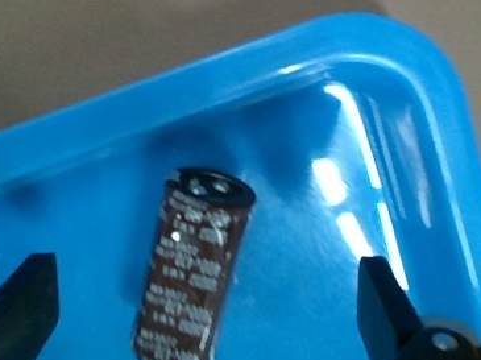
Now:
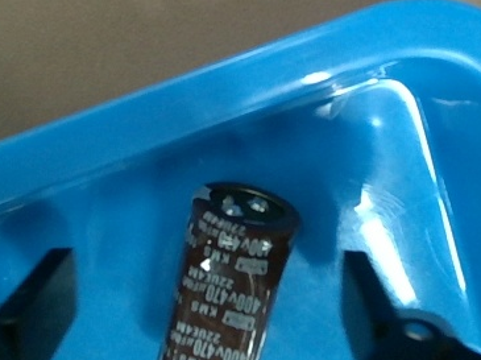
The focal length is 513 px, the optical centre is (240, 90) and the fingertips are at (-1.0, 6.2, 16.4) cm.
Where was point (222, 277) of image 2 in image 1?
[189, 245]
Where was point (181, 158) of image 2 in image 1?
[156, 145]
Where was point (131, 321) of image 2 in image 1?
[113, 285]
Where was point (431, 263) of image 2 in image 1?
[372, 236]
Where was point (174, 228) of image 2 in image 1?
[150, 206]
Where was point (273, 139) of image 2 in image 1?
[233, 129]
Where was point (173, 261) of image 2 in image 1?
[149, 231]
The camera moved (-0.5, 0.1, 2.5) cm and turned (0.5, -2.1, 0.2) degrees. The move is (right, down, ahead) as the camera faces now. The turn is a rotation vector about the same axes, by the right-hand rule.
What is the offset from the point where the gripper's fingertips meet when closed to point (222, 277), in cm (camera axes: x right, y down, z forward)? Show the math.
Same point in image 1: (189, 245)
Lens distortion: small
Corrected for the turn = (189, 245) rotated by (-0.5, 2.1, -0.2) degrees = (208, 250)
Parallax in y = 250 − 277 = -27 px
Pixels from centre = 250 − 90 = 160 px
Depth = (focal length × move down − pixels from centre × move ahead) / parallax = (513 × 0.1 − 160 × 2.5) / (-27) = (51.3 − 400) / (-27) = -348.7 / (-27) = 12.9 cm
Right of the camera = (x − centre x) × depth / focal length = (222 − 240) × 12.9 / 513 = -0.5 cm
Down from the camera = (y − centre y) × depth / focal length = (277 − 90) × 12.9 / 513 = 4.7 cm
From the fingertips = (right, down, depth) − fingertips = (-0.5, 4.7, 12.9) − (-1.0, 6.2, 16.4) = (0.5, -1.5, -3.5) cm
Between the fingers? maybe
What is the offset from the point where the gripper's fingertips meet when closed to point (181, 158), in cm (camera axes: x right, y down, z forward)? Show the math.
Same point in image 1: (156, 145)
Lens distortion: small
Corrected for the turn = (156, 145) rotated by (-0.5, 2.1, -0.2) degrees = (175, 149)
Parallax in y = 149 − 158 = -9 px, too small to triangulate
Depth by eye ≈ 14.9 cm
Right of the camera = (x − centre x) × depth / focal length = (181 − 240) × 14.9 / 513 = -1.7 cm
Down from the camera = (y − centre y) × depth / focal length = (158 − 90) × 14.9 / 513 = 2.0 cm
From the fingertips = (right, down, depth) − fingertips = (-1.7, 2.0, 14.9) − (-1.0, 6.2, 16.4) = (-0.7, -4.2, -1.5) cm
Between the fingers? no
